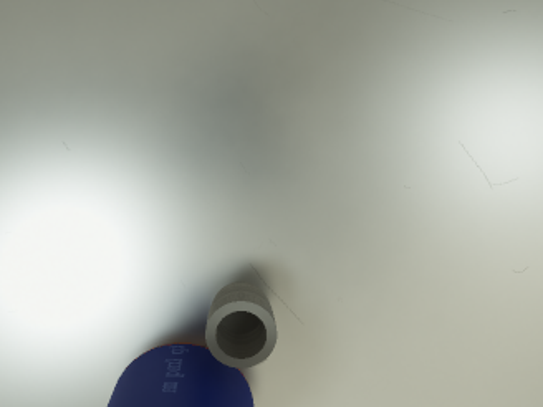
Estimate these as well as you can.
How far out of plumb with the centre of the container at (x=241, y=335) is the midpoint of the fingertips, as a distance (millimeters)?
roughly 33 mm

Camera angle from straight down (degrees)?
roughly 11 degrees

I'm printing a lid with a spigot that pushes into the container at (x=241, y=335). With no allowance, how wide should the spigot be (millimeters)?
roughly 23 mm

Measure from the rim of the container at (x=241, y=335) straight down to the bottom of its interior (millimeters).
roughly 27 mm

